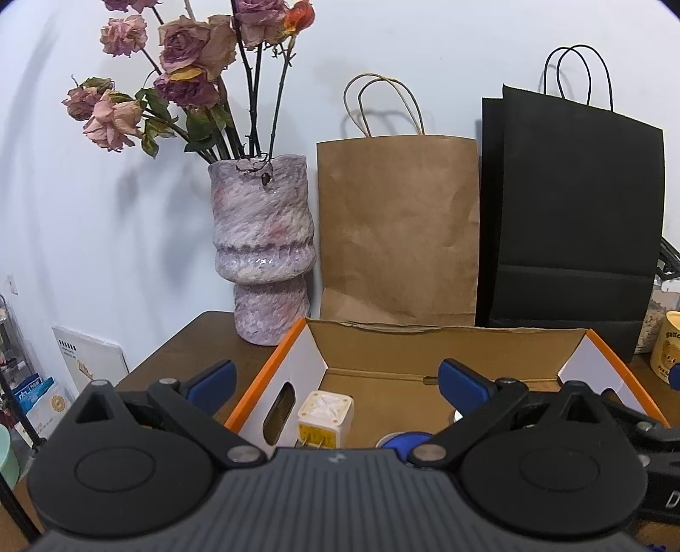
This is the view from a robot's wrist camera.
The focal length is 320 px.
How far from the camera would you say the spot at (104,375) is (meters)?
0.723 metres

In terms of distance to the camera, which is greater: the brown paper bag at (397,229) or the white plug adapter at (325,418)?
the brown paper bag

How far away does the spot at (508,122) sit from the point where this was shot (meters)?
0.267 metres

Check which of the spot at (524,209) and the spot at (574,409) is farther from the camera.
the spot at (524,209)

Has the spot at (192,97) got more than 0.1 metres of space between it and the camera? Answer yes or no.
yes

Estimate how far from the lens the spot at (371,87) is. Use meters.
0.373 metres

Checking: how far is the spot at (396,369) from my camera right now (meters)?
0.335 metres

